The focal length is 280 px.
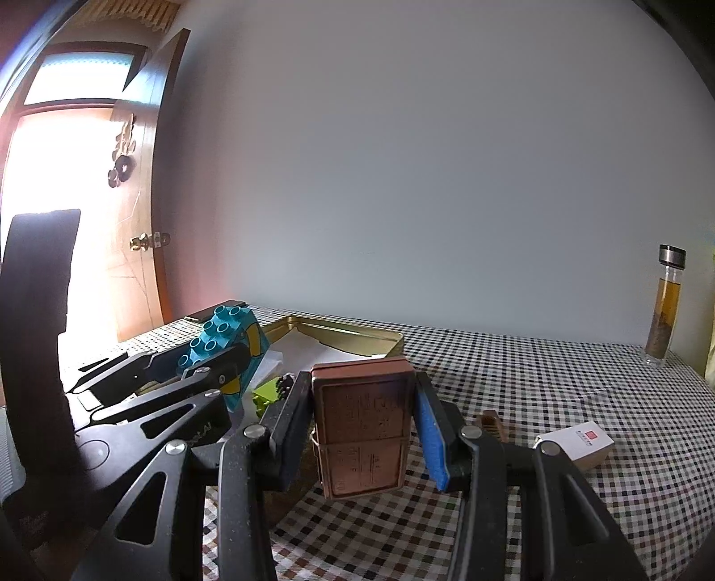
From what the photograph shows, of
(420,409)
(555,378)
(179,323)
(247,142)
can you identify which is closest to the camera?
(420,409)

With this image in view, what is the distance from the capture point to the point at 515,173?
388 mm

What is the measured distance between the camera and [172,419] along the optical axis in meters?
0.087

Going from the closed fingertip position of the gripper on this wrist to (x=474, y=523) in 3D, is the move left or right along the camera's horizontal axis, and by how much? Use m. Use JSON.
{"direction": "right", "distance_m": 0.023}

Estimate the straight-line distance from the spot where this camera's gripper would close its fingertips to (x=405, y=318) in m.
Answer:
0.425

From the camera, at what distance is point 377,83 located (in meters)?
0.433

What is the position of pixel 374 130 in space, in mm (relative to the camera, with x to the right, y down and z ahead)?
(29, -354, 468)

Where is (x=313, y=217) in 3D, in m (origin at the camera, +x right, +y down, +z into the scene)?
(-0.104, -0.196, 0.573)

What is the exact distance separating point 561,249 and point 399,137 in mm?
369

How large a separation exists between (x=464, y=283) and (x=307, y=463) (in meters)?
0.411

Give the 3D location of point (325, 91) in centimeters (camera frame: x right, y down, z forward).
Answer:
(-8.1, -49.2, 47.9)

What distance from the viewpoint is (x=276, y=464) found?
0.064 m

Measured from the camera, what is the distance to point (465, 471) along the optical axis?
6.0cm

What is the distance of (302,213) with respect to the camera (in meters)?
0.581

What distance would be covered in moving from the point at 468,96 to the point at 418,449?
0.571 metres

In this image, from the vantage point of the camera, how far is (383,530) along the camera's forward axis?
0.139m

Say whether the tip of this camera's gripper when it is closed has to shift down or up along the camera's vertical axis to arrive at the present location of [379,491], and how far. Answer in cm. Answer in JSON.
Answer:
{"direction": "down", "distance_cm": 5.2}

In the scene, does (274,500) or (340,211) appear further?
(340,211)

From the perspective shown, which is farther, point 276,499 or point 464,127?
point 464,127

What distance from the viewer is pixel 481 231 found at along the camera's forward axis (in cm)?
44.4

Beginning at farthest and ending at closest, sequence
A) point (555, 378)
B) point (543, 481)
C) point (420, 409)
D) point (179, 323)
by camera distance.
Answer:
1. point (179, 323)
2. point (555, 378)
3. point (420, 409)
4. point (543, 481)

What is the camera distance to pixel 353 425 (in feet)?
0.333

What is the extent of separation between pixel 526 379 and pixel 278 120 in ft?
2.432

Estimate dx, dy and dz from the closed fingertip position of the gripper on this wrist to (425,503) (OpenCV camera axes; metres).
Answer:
(0.046, 0.108, 0.030)

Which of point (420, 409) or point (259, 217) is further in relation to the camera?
point (259, 217)

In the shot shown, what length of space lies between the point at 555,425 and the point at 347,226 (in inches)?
19.63

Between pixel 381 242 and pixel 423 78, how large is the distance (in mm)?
366
